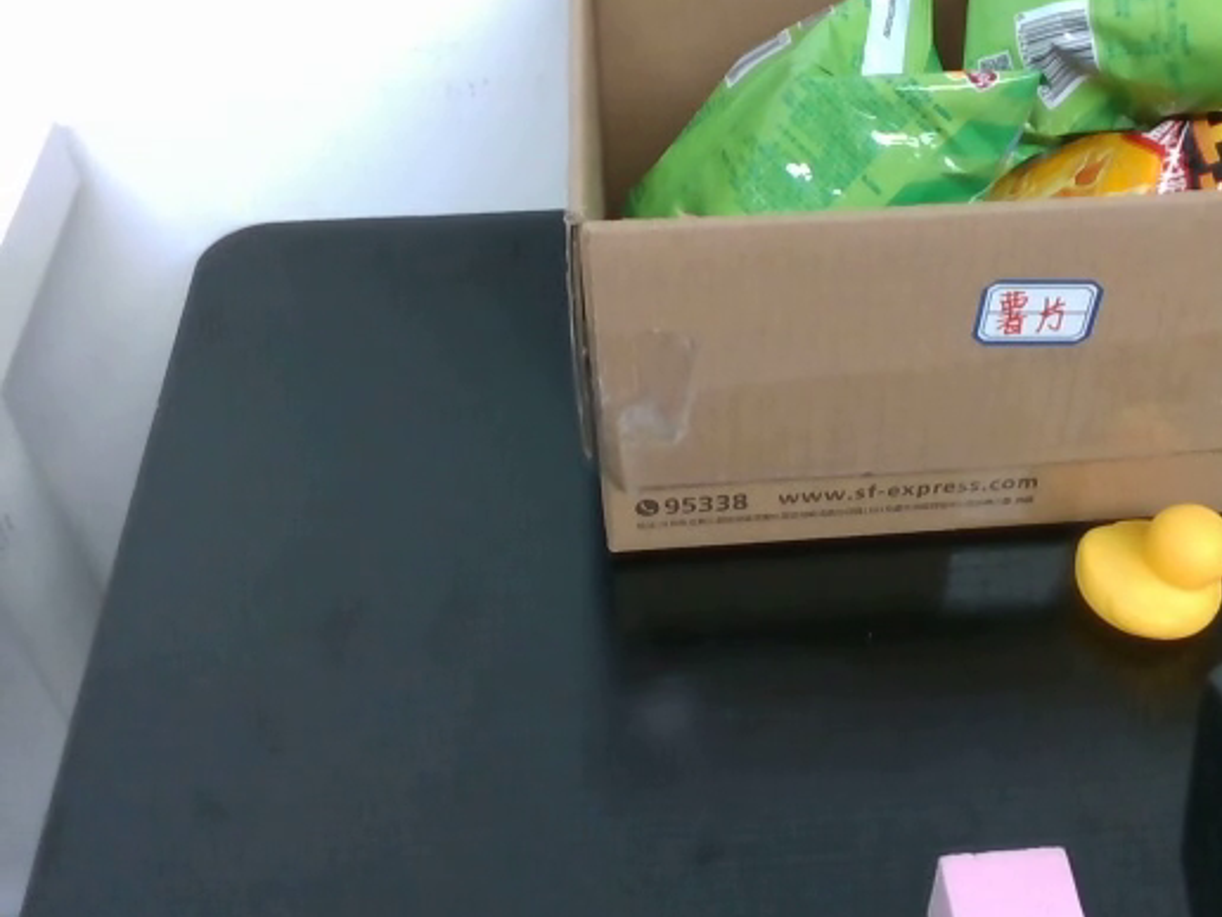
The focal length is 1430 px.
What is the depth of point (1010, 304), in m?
0.444
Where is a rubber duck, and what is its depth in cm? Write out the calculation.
Pixel: (1149, 576)
Edges: (1148, 523), (1180, 637)
Size in the image = √((1180 − 1148)² + (637 − 523)²) = 118 px
True size ≈ 4.1 cm
Distance from the camera = focal length × true size / size in the image = 1430 × 4.1 / 118 = 49.7 cm
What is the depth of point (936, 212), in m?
0.420
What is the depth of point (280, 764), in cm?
45.6
